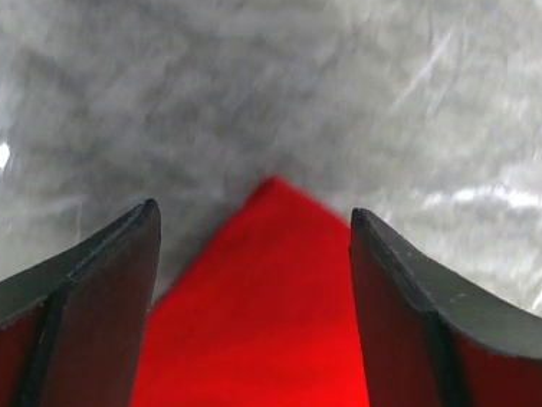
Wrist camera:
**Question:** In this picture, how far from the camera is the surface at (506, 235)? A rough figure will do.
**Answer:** 20 cm

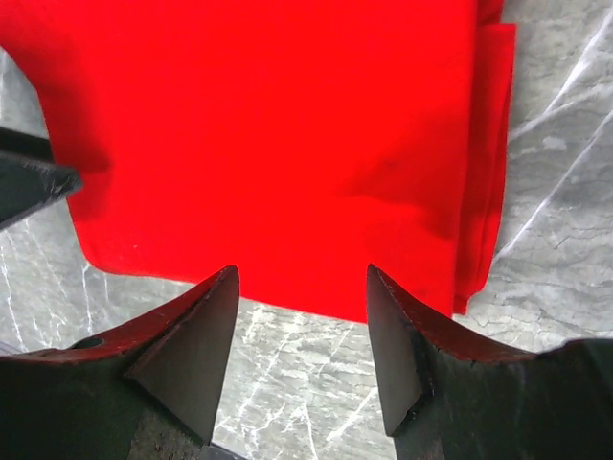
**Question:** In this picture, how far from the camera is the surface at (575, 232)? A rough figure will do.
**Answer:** 17 cm

